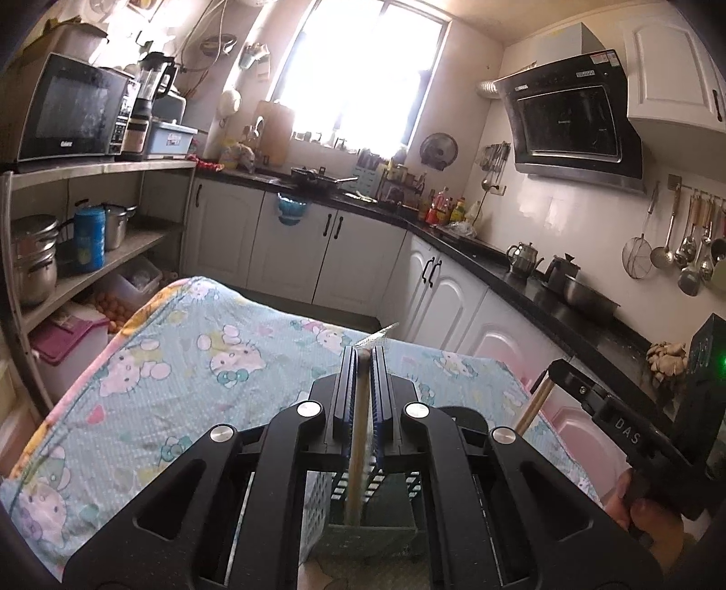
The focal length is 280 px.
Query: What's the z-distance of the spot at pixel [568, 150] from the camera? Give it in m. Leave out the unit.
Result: 0.95
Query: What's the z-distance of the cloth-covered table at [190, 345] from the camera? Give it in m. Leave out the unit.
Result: 0.36
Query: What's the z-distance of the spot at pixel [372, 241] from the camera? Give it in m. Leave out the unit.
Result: 1.56
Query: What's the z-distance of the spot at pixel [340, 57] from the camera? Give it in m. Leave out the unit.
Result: 1.63
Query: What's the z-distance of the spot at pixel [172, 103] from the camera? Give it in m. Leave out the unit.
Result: 0.93
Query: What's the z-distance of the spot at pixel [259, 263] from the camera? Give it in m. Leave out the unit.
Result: 1.51
